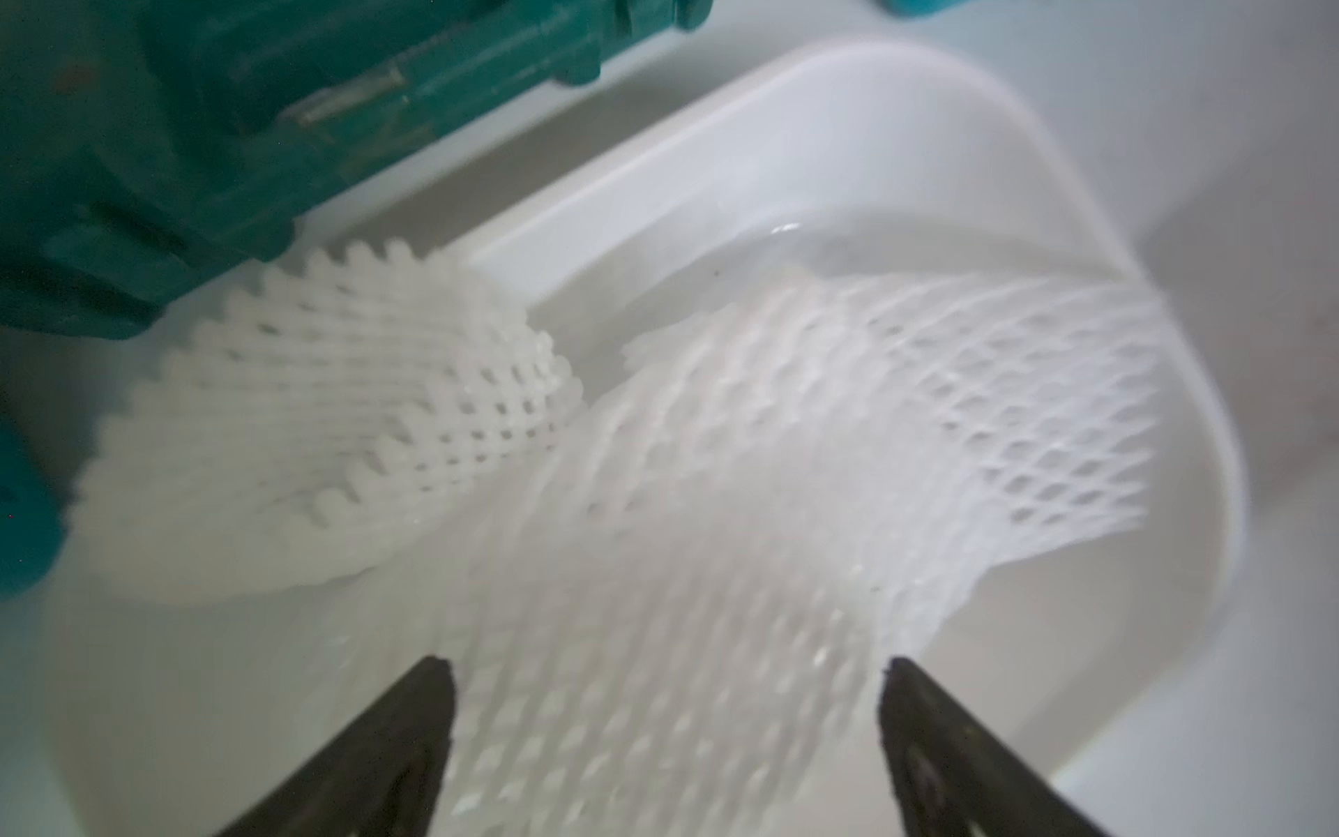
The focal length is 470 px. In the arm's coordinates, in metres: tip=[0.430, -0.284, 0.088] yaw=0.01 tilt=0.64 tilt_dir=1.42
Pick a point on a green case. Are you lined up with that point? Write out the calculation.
Green case: pixel (218, 117)
Going straight down, the gripper lands at: (644, 606)
Gap right in the picture ≈ -0.121 m
Gap up in the picture ≈ 0.130 m
Picture right, in the arm's axes = (cos(yaw), sin(yaw)) = (cos(0.01), sin(0.01)) = (1.000, 0.010)
Picture up, in the arm's axes = (-sin(yaw), cos(yaw)) = (-0.010, 1.000)
Move = gap right × picture right + gap up × picture up = -0.121 × (1.000, 0.010) + 0.130 × (-0.010, 1.000) = (-0.122, 0.129) m
New position = tip + move = (0.430, -0.284) + (-0.122, 0.129) = (0.308, -0.155) m
Length of the move = √((-0.122)² + 0.129²) = 0.178 m
Lined up (within 0.02 m)? 0.178 ≥ 0.02, so no
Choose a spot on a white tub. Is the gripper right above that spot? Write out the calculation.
White tub: pixel (1211, 444)
Going straight down, the gripper lands at: (644, 606)
Gap right in the picture ≈ 0.127 m
Gap up in the picture ≈ 0.046 m
Picture right, in the arm's axes = (cos(yaw), sin(yaw)) = (cos(0.01), sin(0.01)) = (1.000, 0.010)
Picture up, in the arm's axes = (-sin(yaw), cos(yaw)) = (-0.010, 1.000)
Move = gap right × picture right + gap up × picture up = 0.127 × (1.000, 0.010) + 0.046 × (-0.010, 1.000) = (0.127, 0.047) m
New position = tip + move = (0.430, -0.284) + (0.127, 0.047) = (0.557, -0.237) m
Length of the move = √(0.127² + 0.047²) = 0.135 m
Lined up (within 0.02 m)? 0.135 ≥ 0.02, so no
